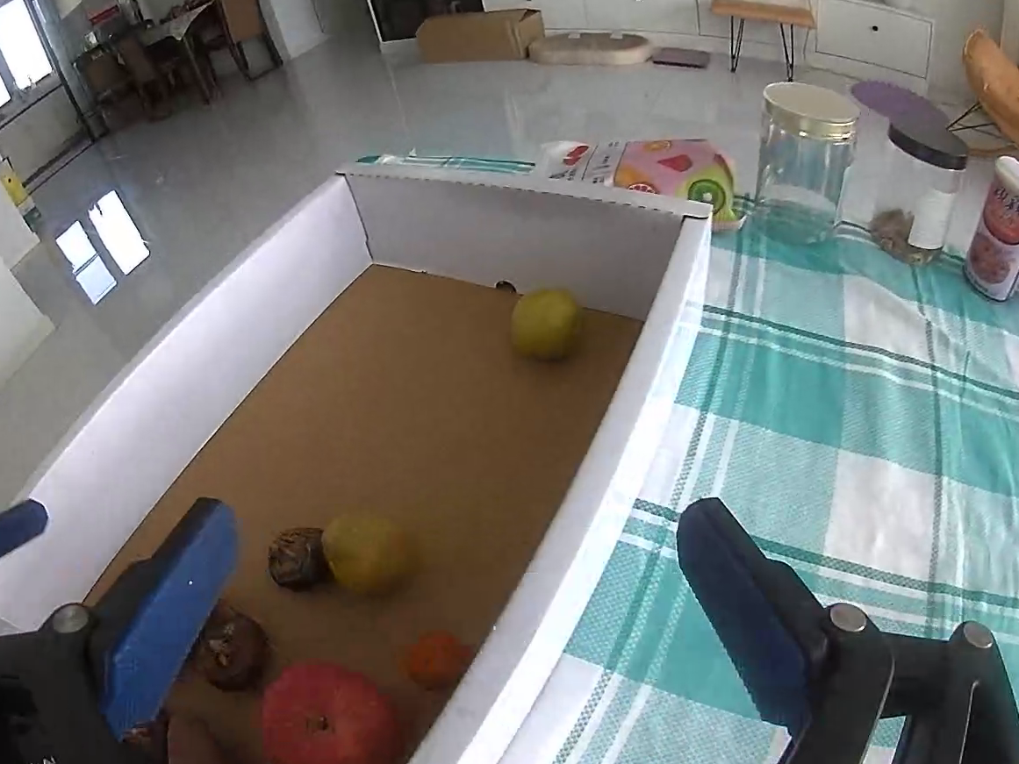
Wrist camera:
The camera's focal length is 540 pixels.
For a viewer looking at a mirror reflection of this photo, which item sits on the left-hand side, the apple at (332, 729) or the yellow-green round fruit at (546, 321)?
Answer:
The yellow-green round fruit
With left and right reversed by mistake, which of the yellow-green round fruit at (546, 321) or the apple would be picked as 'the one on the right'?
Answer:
The apple
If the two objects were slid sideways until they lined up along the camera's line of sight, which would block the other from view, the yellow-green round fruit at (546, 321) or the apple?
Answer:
The apple
